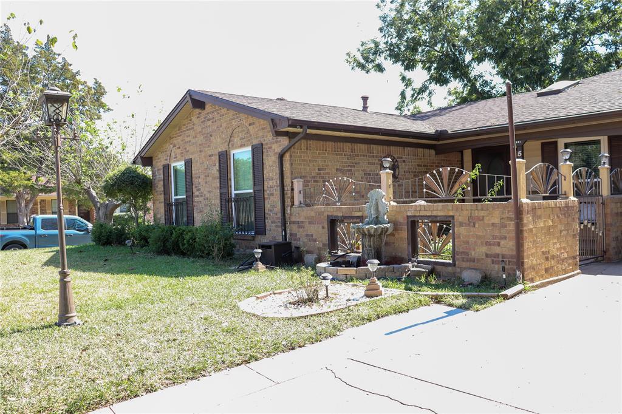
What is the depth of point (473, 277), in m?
7.285
